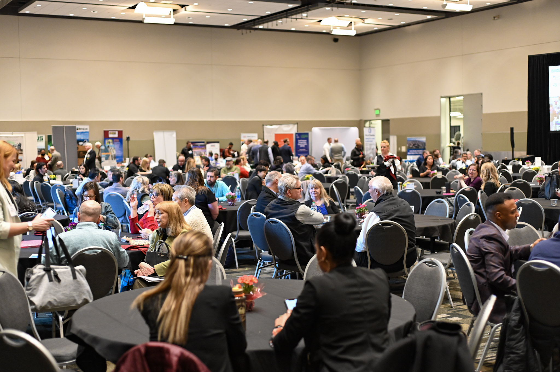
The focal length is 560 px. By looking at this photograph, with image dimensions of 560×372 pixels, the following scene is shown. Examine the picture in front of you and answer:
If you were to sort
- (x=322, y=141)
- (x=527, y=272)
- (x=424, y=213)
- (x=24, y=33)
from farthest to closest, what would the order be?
(x=322, y=141) > (x=24, y=33) > (x=424, y=213) > (x=527, y=272)

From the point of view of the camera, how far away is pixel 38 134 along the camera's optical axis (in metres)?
18.3

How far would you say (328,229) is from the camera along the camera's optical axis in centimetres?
222

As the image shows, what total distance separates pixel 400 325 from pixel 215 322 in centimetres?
88

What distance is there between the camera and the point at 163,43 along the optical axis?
2009cm

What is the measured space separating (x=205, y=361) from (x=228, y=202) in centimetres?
556

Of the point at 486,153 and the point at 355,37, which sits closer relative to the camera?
the point at 486,153

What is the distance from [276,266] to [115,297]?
239 centimetres

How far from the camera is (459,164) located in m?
14.8

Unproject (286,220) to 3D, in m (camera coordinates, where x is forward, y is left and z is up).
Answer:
(5.02, -0.06, -0.31)

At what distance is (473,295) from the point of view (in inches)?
140

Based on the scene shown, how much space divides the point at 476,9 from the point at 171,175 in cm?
1444

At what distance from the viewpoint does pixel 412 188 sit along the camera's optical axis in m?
7.66

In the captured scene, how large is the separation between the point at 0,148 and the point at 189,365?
216cm

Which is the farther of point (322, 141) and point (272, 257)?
point (322, 141)

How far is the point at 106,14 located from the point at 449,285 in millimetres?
15027

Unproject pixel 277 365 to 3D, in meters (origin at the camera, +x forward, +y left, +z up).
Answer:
(2.25, 0.01, -0.72)

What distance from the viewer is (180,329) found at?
198 centimetres

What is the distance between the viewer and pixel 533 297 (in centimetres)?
306

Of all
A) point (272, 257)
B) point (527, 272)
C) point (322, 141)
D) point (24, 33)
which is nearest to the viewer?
point (527, 272)

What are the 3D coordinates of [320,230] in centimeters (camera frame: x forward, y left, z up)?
(223, -16, -18)

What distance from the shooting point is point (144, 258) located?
14.7ft

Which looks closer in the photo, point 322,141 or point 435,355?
point 435,355
